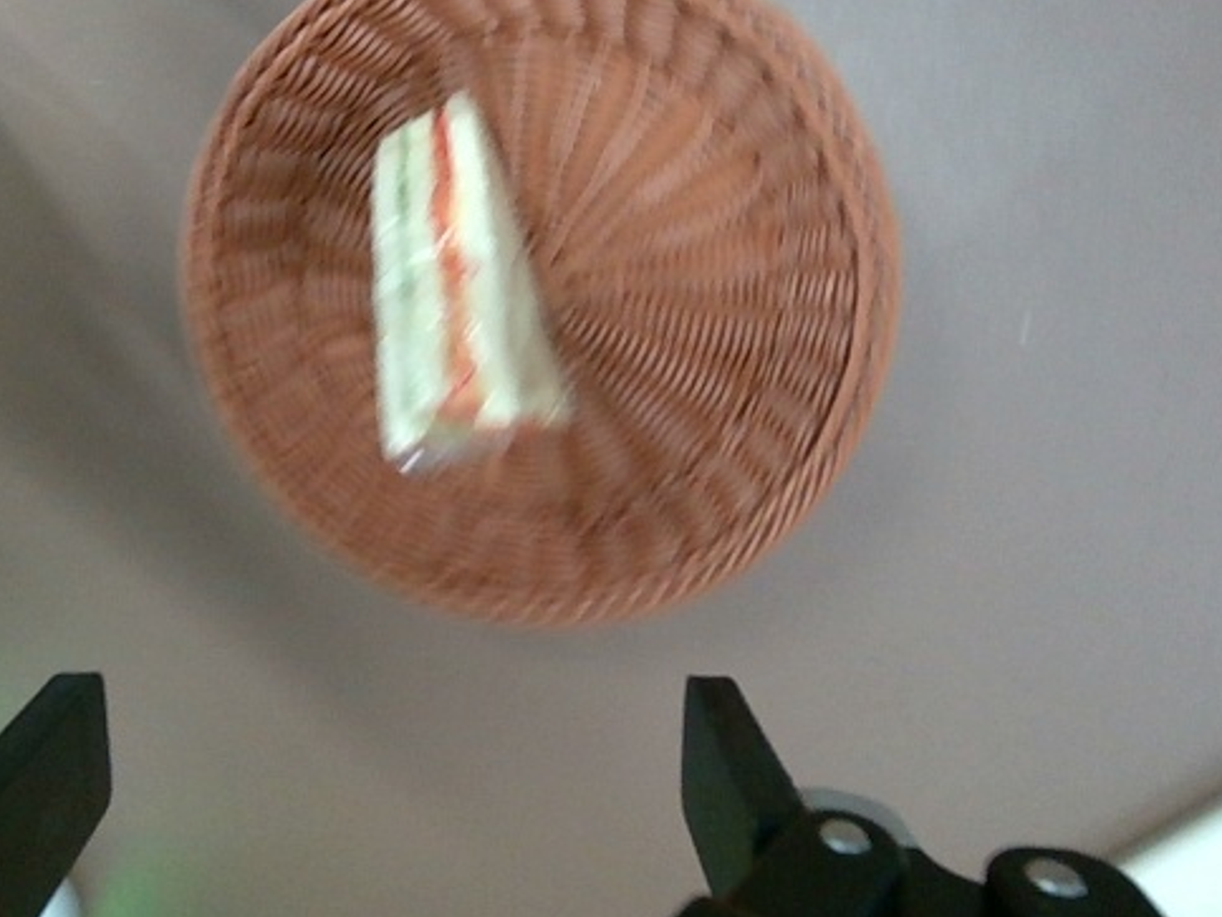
I need the width of the sandwich at 458,286.
Answer: 6.3 cm
How far away from the viewer does the round reddish-brown basket at 776,137 sit?
Answer: 38.7 cm
Estimate the distance from the camera to the sandwich at 458,286.
Answer: 36.4 cm
